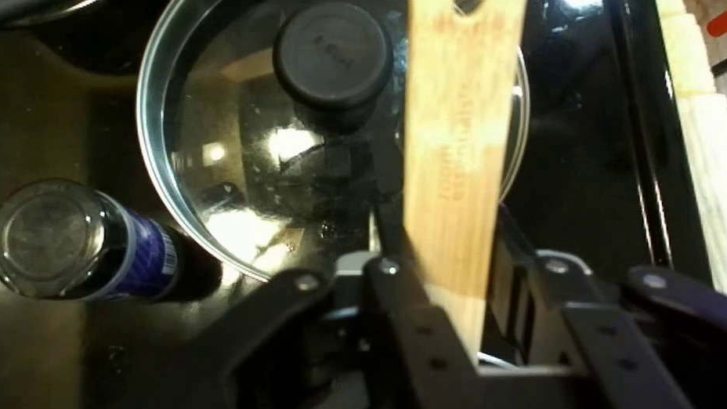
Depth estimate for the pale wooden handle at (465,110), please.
About 13.8 centimeters from the camera.

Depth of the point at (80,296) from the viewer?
It's roughly 21.2 centimeters from the lens.

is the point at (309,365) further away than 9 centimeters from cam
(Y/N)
Y

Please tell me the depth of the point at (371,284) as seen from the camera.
That's 12.2 centimeters.

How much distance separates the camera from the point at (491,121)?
Around 13.9 centimeters.

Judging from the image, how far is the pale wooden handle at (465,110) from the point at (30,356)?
Just about 28.4 centimeters.

